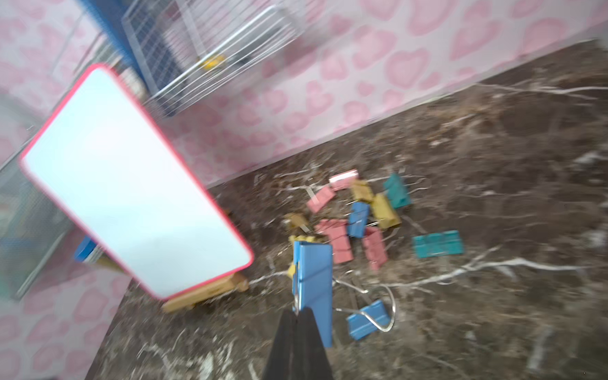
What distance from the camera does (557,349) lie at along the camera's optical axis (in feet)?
0.73

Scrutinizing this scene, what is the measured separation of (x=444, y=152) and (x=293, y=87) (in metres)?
0.31

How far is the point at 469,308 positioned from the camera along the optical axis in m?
0.27

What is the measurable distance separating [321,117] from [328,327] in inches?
19.74

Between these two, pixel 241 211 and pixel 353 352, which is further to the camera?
pixel 241 211

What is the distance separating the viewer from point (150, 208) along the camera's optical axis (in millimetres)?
380

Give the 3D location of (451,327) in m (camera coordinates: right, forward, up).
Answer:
(0.163, 0.265, -0.143)

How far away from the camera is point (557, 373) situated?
214mm

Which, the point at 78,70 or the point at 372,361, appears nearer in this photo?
the point at 372,361

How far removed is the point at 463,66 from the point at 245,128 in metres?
0.47

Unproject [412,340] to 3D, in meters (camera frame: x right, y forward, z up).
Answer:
(0.126, 0.277, -0.164)

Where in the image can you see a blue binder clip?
[316,281]

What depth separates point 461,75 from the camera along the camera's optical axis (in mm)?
447

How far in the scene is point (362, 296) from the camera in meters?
0.33

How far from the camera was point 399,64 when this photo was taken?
0.45 metres

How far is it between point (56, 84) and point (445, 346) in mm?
913

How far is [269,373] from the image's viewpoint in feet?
0.20

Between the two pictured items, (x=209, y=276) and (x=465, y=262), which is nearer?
(x=465, y=262)
